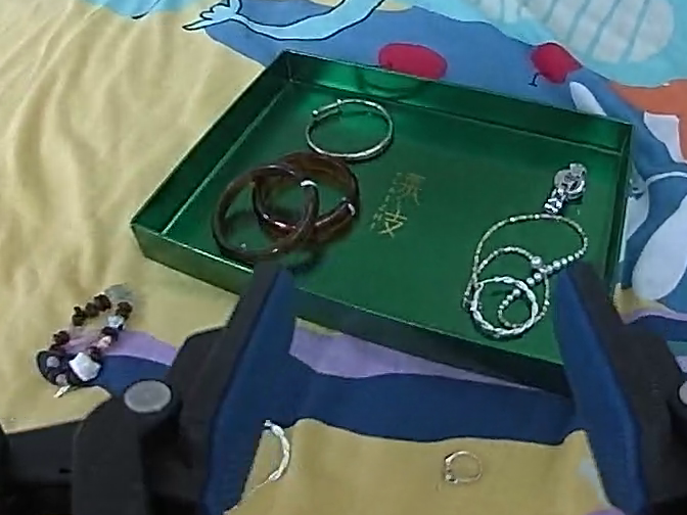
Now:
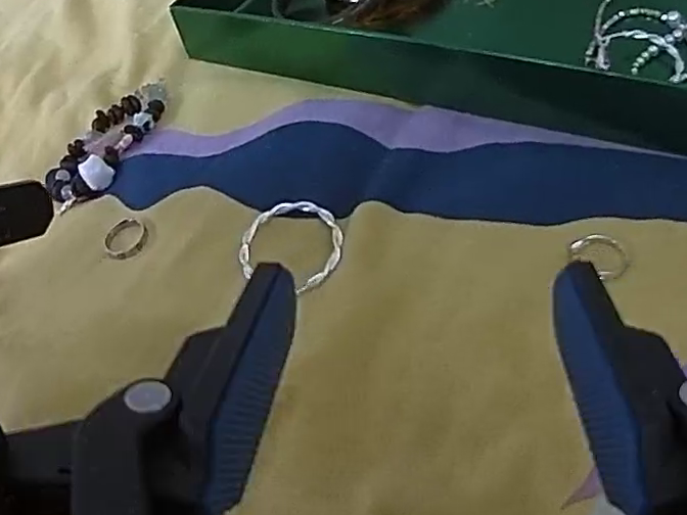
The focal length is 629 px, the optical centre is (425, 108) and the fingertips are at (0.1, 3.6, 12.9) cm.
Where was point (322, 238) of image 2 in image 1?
[274, 446]
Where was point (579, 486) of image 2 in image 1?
out of view
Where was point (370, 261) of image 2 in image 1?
[309, 464]
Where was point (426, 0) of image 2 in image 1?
[340, 225]
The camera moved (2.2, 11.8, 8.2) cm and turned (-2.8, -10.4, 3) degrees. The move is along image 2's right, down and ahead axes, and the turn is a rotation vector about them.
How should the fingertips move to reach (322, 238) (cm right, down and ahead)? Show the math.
Same point in image 1: (274, 446)
Lens distortion: too large to triangulate
Depth by eye ≈ 22.8 cm
Right of the camera = (x - centre x) · depth / focal length = (322 - 425) · 22.8 / 629 = -3.7 cm
Down from the camera = (y - centre y) · depth / focal length = (238 - 108) · 22.8 / 629 = 4.7 cm
Offset = (right, down, depth) - fingertips = (-3.7, 4.7, 22.8) - (0.1, 3.6, 12.9) = (-3.8, 1.1, 9.9) cm
Would the fingertips close on that exact spot? no
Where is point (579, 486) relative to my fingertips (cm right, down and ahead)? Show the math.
Same point in image 1: out of view, so can't triangulate
Depth by eye ≈ 14.4 cm
Right of the camera ≈ 4.2 cm
Down from the camera ≈ 10.2 cm
Offset = (right, down, depth) - fingertips = (4.2, 10.2, 14.4) - (0.1, 3.6, 12.9) = (4.1, 6.6, 1.5) cm
Would the fingertips close on that exact spot? no
